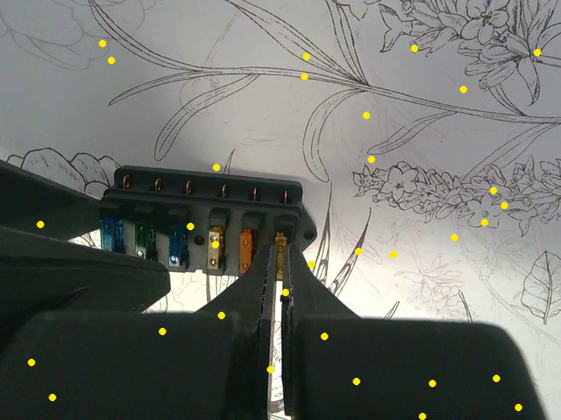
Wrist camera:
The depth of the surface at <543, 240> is 19.3 cm.
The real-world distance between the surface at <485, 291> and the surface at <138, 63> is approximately 22.6 cm.
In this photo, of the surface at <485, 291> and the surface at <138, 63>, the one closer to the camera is the surface at <138, 63>.
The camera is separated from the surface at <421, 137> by 17.4 cm.
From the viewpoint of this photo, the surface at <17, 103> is 16.6 cm away.
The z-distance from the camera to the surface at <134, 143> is 17.3 cm.
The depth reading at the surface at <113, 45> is 15.9 cm.
